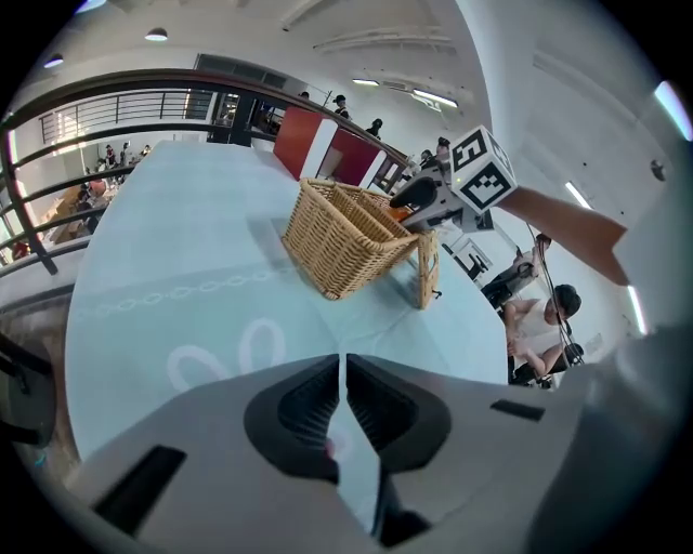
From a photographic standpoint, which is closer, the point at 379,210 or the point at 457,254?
the point at 379,210

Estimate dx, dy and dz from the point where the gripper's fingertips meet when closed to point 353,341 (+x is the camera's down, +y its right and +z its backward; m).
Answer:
(0.020, 0.000, -0.066)

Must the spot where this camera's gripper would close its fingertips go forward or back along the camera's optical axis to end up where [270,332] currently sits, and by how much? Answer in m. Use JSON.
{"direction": "forward", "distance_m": 0.029}

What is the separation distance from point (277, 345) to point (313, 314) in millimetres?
52

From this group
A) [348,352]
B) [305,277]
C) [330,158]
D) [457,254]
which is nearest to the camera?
[348,352]

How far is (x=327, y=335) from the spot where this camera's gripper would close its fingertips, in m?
0.063

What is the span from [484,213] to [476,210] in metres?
0.064

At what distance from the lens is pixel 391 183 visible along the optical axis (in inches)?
54.62

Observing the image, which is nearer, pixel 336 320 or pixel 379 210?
pixel 336 320

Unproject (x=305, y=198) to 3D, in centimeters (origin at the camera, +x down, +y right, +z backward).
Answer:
(-8.7, -4.5, -17.0)

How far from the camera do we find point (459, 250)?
3625 millimetres

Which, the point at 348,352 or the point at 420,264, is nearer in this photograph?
the point at 348,352

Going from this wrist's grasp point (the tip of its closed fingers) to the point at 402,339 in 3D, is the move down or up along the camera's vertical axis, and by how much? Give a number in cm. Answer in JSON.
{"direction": "down", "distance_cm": 3.5}

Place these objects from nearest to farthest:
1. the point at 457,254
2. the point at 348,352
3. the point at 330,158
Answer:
1. the point at 348,352
2. the point at 330,158
3. the point at 457,254

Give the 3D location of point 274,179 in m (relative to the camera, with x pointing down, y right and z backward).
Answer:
(-0.232, -0.171, -0.339)

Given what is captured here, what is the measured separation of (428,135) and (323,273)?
5833mm

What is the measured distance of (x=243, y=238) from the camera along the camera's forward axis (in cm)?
19.0

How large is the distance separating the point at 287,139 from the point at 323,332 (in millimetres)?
548

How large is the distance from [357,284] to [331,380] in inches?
5.21

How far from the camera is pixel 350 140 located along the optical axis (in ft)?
1.581

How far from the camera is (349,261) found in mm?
162

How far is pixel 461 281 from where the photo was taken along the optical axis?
1.744ft

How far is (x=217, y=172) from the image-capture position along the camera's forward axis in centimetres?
25.3

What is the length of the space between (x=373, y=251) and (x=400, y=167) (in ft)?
5.099

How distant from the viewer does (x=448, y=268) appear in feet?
1.771

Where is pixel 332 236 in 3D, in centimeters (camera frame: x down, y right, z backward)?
(-4.0, -1.3, -16.1)

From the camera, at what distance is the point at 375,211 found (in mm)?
257
